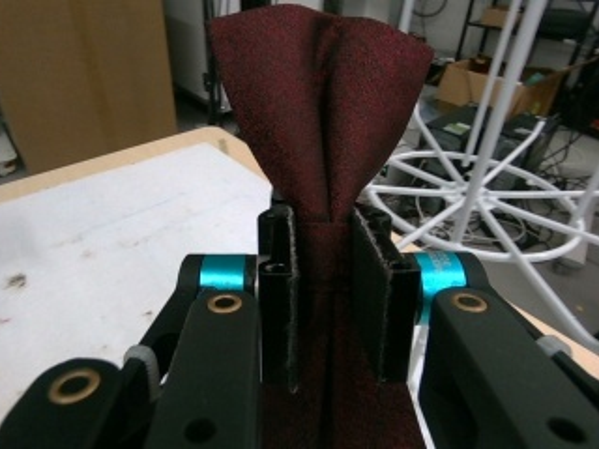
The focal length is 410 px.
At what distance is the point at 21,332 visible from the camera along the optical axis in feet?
1.194

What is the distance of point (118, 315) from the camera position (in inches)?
15.20

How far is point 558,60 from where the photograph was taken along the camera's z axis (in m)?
2.619

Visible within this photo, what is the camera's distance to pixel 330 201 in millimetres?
110

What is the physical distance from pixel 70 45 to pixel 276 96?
6.336 feet

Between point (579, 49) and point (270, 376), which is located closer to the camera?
point (270, 376)

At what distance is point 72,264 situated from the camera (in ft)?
1.444

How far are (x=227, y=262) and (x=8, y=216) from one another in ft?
1.821

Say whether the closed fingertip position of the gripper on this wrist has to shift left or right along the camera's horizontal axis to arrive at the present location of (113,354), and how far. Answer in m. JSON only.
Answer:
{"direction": "left", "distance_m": 0.167}

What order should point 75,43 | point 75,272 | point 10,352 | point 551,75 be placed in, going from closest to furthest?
point 10,352, point 75,272, point 75,43, point 551,75

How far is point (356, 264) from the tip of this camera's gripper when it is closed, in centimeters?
1.8

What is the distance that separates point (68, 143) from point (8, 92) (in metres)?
0.305

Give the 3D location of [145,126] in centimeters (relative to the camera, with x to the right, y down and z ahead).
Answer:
(-77.6, -49.3, 200.0)

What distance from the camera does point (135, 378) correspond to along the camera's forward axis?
6.3 cm

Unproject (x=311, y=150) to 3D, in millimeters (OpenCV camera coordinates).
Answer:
(3, -19, 105)

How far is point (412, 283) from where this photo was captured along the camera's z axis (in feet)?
0.260

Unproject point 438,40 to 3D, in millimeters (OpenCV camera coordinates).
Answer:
(1074, -1427, 3191)

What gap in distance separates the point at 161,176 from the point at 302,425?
0.559m

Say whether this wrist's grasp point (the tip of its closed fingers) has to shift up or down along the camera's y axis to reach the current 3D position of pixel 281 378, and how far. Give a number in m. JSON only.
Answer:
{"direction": "down", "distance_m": 0.026}

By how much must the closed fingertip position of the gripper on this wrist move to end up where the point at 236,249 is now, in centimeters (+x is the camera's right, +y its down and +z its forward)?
(-7.6, 2.3, 36.0)

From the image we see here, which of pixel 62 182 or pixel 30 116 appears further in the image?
pixel 30 116

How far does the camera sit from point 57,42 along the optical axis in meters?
1.595

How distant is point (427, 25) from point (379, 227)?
361.6cm

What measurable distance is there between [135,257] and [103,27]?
163.6 cm

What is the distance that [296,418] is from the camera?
98 mm

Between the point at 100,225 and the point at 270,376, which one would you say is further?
the point at 100,225

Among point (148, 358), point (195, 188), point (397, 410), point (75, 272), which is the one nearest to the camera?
point (148, 358)
